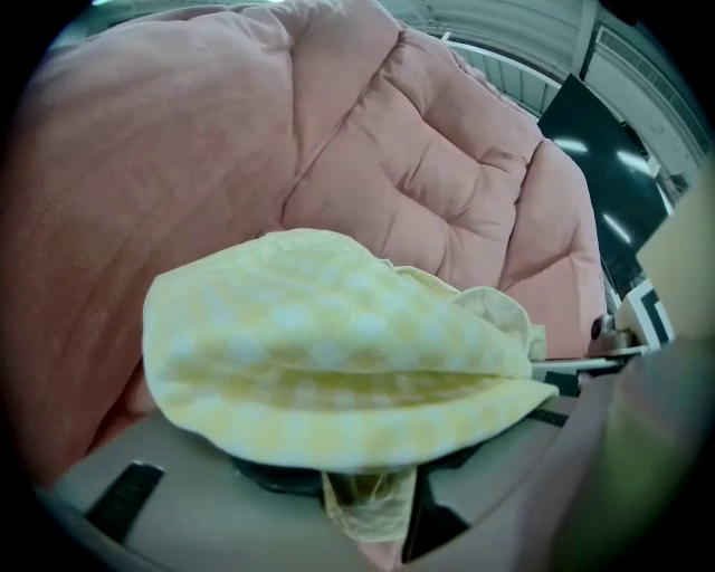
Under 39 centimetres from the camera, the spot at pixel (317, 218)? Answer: Yes.
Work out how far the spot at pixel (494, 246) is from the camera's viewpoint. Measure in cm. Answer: About 22.5 centimetres.
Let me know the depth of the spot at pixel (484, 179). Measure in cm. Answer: About 21.6 centimetres.
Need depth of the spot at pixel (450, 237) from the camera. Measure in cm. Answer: About 23.5 centimetres.
